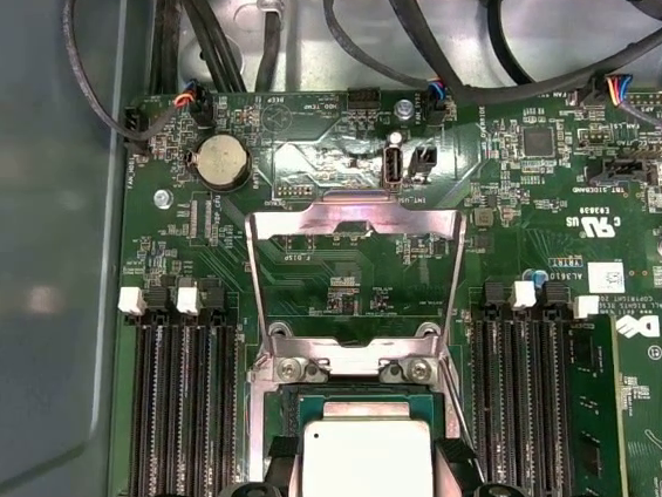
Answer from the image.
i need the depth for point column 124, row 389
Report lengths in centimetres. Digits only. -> 16.9
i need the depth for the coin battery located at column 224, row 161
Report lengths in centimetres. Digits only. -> 17.7
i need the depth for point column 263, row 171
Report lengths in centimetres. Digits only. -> 18.3
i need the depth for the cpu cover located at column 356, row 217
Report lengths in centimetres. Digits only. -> 12.9
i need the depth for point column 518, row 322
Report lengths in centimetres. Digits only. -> 16.5
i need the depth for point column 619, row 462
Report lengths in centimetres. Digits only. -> 13.2
